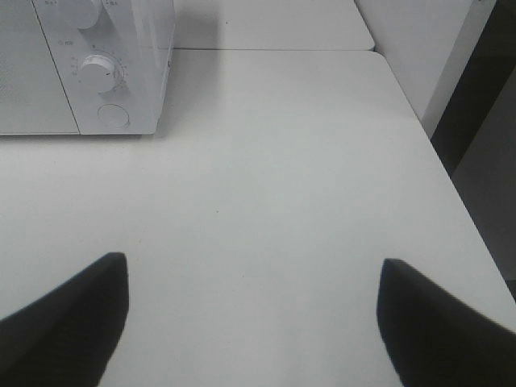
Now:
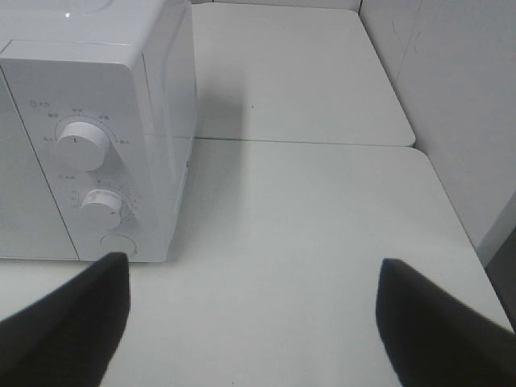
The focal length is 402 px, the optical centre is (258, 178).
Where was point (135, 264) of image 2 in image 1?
[130, 137]
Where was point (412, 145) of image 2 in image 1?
[372, 49]
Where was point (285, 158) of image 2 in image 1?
[257, 62]
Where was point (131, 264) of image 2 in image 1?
[125, 140]
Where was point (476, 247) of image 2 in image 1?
[421, 119]
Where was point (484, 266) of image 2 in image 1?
[430, 137]
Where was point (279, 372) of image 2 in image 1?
[255, 205]
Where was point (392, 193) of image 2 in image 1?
[352, 85]
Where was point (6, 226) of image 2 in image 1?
[15, 99]
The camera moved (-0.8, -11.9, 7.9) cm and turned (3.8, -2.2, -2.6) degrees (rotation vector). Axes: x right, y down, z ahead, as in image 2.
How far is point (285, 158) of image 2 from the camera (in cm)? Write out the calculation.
In image 1: (257, 62)
Lens distortion: small
Without the rotation = (257, 62) rotated by (-3.8, 2.2, 2.6) degrees = (277, 91)
Disparity in y = 91 - 158 = -67 px
Pixels from centre = 91 - 178 = -87 px
Depth = (focal length * move down - pixels from centre * move ahead) / disparity = (402 * (-11.9) - (-87) * 7.9) / (-67) = (-4783.8 - (-687.3)) / (-67) = -4096.5 / (-67) = 61.1 cm
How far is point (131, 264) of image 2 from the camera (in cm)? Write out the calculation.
In image 1: (125, 140)
Lens distortion: small
Without the rotation = (125, 140) rotated by (-3.8, 2.2, 2.6) degrees = (144, 162)
Disparity in y = 162 - 264 = -102 px
Pixels from centre = 162 - 178 = -16 px
Depth = (focal length * move down - pixels from centre * move ahead) / disparity = (402 * (-11.9) - (-16) * 7.9) / (-102) = (-4783.8 - (-126.4)) / (-102) = -4657.4 / (-102) = 45.7 cm
